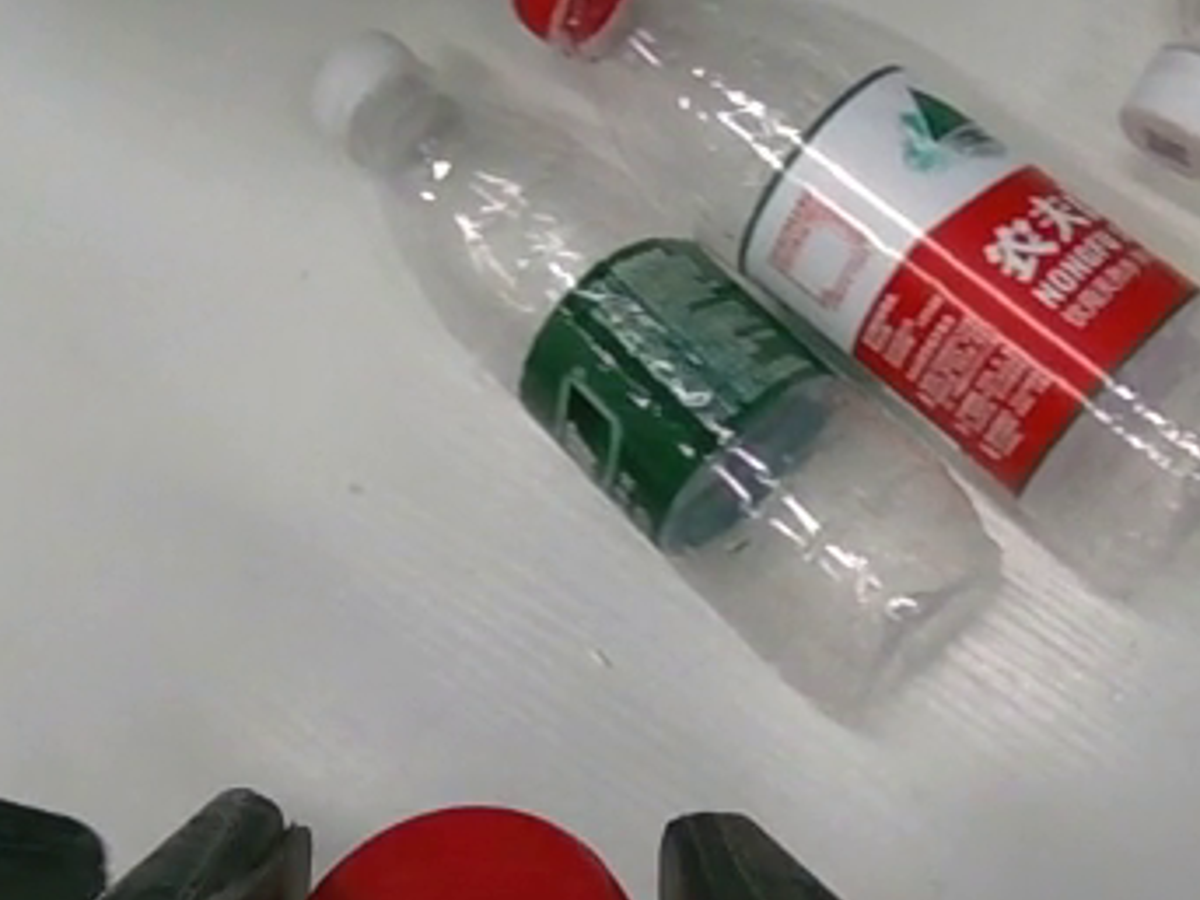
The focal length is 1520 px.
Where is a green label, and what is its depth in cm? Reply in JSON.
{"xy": [659, 362], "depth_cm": 35.8}
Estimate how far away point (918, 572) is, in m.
0.351
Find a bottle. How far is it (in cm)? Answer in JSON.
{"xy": [907, 229], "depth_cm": 34.3}
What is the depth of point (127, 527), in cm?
47.2
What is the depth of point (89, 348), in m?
0.482
